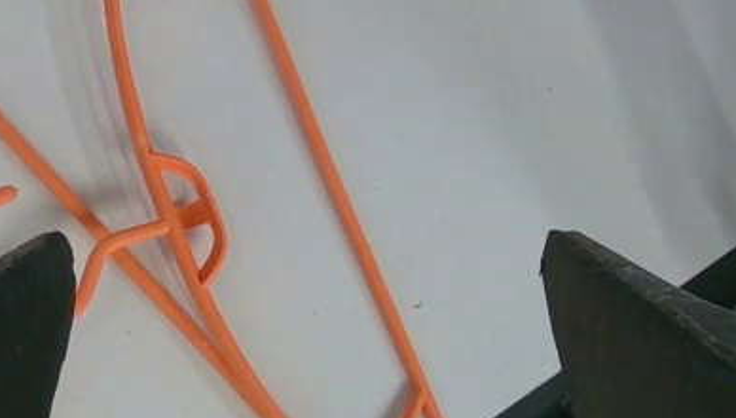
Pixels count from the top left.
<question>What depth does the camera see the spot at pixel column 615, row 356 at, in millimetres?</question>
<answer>The spot at pixel column 615, row 356 is at a depth of 118 millimetres.</answer>
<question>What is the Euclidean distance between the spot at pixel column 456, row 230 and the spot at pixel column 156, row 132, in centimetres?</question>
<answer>A straight line from the spot at pixel column 456, row 230 to the spot at pixel column 156, row 132 would be 16.5 centimetres long.</answer>
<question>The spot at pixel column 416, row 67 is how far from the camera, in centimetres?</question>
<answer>The camera sees the spot at pixel column 416, row 67 at a depth of 44.0 centimetres.</answer>
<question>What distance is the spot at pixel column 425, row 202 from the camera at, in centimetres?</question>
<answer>The spot at pixel column 425, row 202 sits 43.1 centimetres from the camera.</answer>
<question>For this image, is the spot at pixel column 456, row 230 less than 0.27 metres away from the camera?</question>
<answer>no</answer>
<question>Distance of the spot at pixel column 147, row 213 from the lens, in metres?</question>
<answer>The distance between the lens and the spot at pixel column 147, row 213 is 0.363 metres.</answer>
